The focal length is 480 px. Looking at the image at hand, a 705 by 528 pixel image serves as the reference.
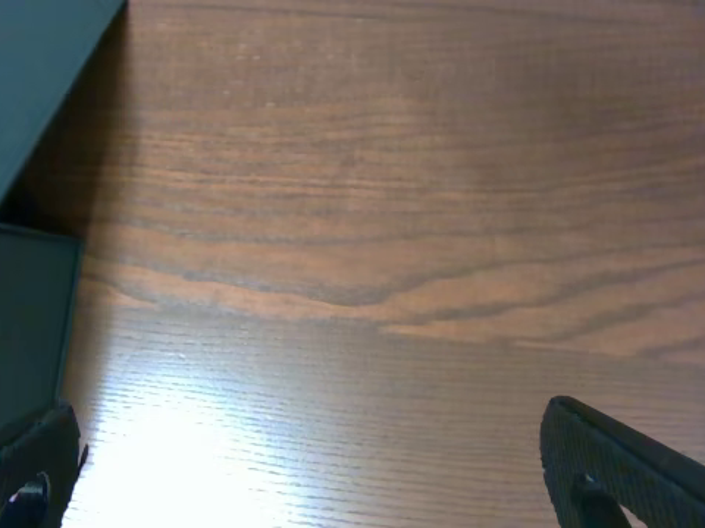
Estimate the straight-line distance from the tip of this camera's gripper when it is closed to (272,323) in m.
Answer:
0.199

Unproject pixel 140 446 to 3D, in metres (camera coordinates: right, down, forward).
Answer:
(-0.135, 0.116, 0.289)

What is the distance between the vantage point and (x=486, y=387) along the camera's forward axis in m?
0.283

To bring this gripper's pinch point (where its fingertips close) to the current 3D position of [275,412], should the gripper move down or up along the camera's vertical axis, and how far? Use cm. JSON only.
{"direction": "down", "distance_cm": 5.6}

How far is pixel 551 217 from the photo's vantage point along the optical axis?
286mm

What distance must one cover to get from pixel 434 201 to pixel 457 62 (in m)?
0.085

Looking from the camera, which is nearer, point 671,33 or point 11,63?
point 11,63

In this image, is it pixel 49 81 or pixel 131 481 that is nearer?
pixel 49 81

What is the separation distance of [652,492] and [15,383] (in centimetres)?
29.9

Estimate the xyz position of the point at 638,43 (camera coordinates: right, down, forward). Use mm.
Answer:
(162, -127, 288)

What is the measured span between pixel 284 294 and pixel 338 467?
0.355ft

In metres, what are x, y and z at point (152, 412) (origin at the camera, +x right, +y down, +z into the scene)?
(-0.127, 0.095, 0.290)

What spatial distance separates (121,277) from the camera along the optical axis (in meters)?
0.294

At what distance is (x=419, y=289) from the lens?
0.941ft

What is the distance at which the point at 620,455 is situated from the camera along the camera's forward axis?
74 mm

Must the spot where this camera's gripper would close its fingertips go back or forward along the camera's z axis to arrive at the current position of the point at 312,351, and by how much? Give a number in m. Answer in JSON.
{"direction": "forward", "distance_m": 0.193}

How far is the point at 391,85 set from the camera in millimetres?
293

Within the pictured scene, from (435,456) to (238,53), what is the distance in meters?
0.275

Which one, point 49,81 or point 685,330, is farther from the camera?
point 685,330

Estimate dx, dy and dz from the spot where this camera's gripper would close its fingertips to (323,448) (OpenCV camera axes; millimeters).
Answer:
(-7, 76, 191)

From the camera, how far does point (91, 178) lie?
29.7 cm

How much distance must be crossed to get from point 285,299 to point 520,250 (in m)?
0.141

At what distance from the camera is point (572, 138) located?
11.31 inches

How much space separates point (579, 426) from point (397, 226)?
0.211 m

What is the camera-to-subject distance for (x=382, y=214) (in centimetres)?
29.0
